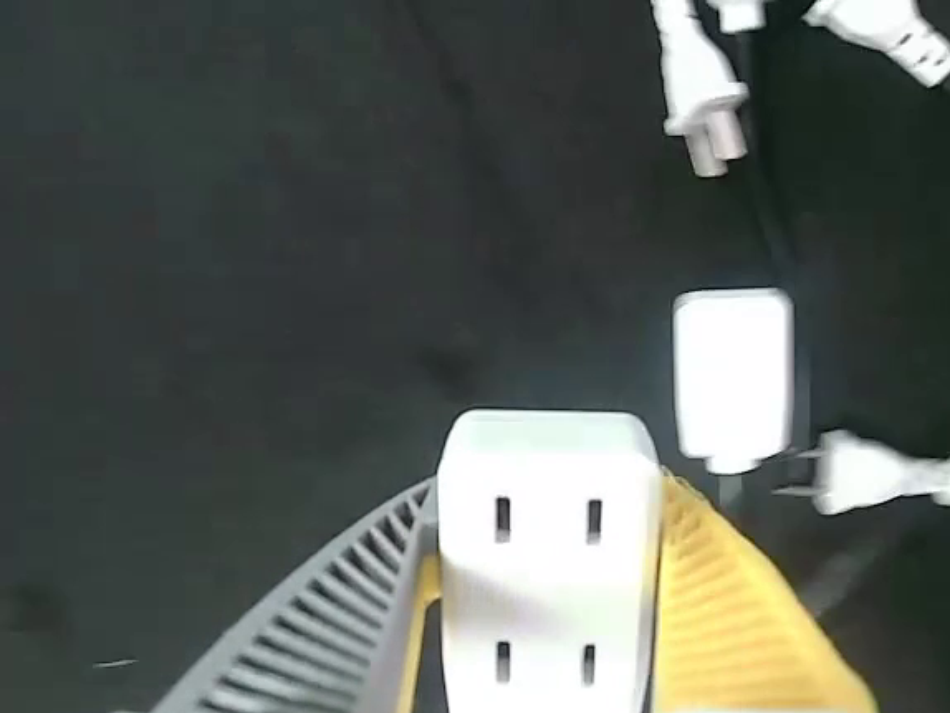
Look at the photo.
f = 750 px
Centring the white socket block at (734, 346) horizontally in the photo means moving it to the left.
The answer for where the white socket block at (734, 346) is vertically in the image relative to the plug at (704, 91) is down.
